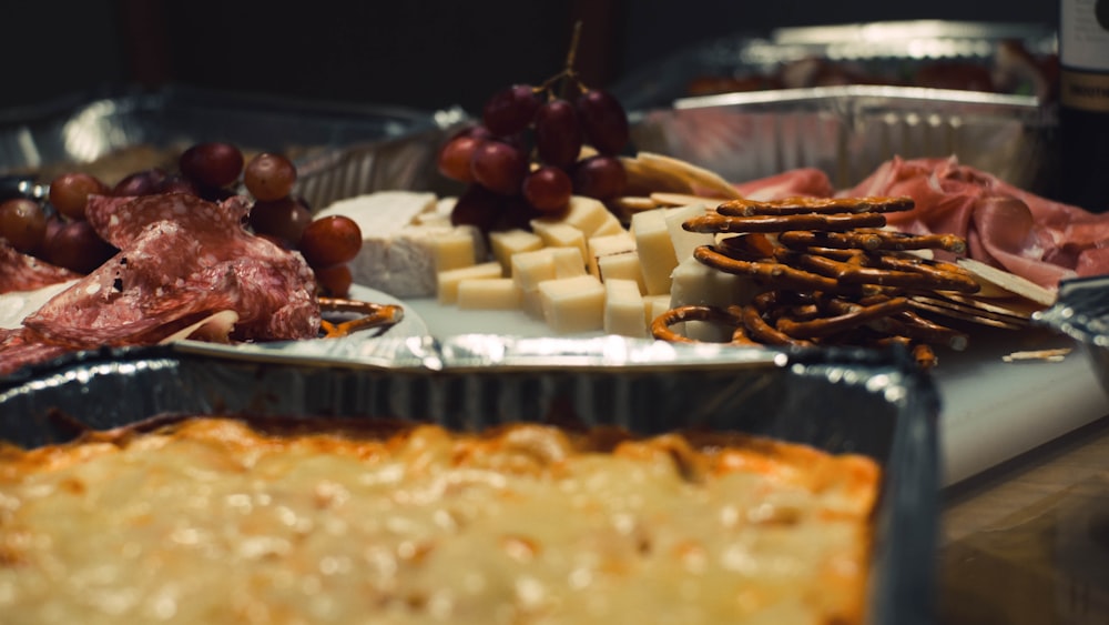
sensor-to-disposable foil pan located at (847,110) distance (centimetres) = 94.1
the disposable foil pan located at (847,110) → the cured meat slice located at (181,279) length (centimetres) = 41.9
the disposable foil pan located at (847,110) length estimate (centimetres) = 24.3
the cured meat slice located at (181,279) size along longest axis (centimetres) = 11.3
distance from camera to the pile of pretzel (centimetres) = 66.6
